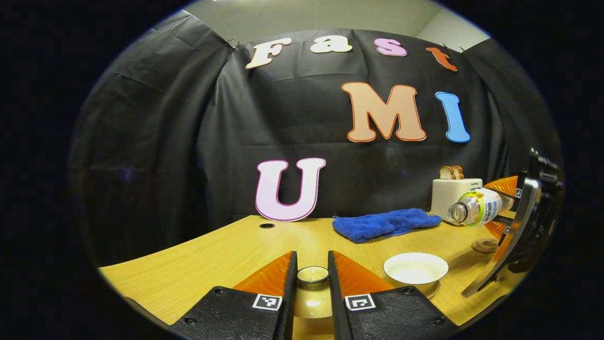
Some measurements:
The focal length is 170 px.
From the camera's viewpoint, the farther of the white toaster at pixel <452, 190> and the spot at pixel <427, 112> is the spot at pixel <427, 112>.
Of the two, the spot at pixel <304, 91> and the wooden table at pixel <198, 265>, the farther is the spot at pixel <304, 91>.
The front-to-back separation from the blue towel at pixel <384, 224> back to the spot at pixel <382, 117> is 9.3 inches.
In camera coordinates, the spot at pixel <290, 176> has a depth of 27.8 inches.
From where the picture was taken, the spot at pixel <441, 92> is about 20.7 inches away.
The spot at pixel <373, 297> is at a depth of 2.2 inches.
